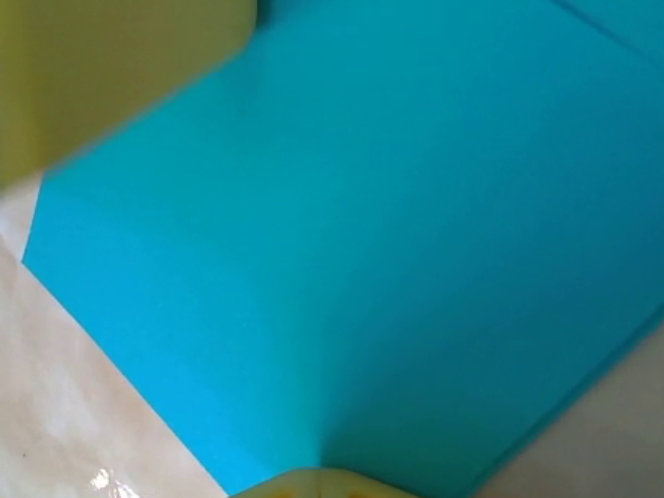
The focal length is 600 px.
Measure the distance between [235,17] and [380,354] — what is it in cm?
4.7

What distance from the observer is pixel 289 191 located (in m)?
0.084

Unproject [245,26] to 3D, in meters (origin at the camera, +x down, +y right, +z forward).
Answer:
(-0.028, -0.011, 0.075)

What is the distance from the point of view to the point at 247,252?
9.1cm

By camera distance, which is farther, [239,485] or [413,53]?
[239,485]

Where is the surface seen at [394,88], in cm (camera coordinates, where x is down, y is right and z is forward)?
(-1.9, 0.7, 7.2)

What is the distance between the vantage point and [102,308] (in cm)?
11.6

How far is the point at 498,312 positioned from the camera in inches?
2.78

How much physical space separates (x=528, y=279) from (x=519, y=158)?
0.045ft

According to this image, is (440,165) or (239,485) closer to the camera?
(440,165)

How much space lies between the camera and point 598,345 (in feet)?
0.213

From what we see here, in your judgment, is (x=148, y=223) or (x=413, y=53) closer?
(x=413, y=53)

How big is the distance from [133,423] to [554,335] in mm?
87

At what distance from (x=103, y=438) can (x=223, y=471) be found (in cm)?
3.7

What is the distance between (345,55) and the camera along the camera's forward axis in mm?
75

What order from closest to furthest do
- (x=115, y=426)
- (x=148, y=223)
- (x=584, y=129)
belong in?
(x=584, y=129), (x=148, y=223), (x=115, y=426)

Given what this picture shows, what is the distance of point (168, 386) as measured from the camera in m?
0.110

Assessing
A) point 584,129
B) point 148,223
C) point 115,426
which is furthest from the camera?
point 115,426

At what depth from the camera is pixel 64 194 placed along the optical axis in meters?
0.115

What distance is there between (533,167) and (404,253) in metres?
0.019

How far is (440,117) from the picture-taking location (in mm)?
70

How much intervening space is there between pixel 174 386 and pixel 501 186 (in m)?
0.071

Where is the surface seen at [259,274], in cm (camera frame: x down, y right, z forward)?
(0.4, -1.1, 9.1)
